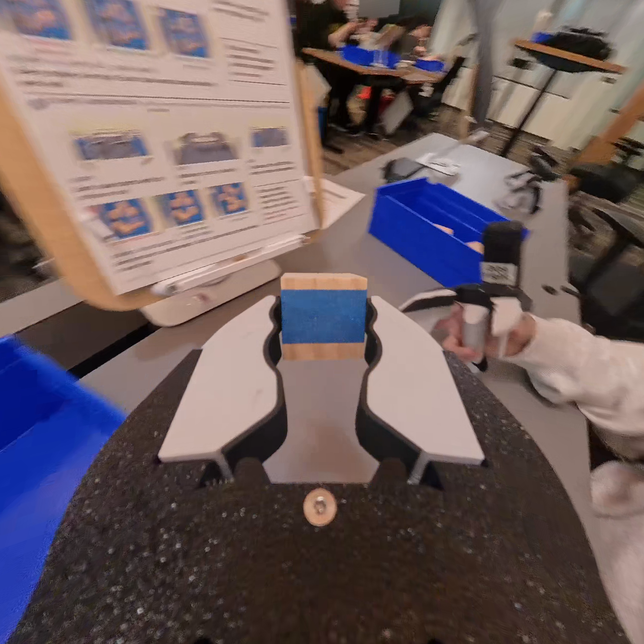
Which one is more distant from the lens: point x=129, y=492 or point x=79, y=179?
Point x=79, y=179, I'd say.
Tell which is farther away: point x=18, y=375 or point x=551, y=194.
Looks like point x=551, y=194.
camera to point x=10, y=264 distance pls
130.2 cm, roughly.
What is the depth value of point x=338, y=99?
Estimated at 329.7 cm.
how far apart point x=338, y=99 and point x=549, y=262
Approximately 363.9 cm.
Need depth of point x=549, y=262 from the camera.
It's 73.6 cm away.
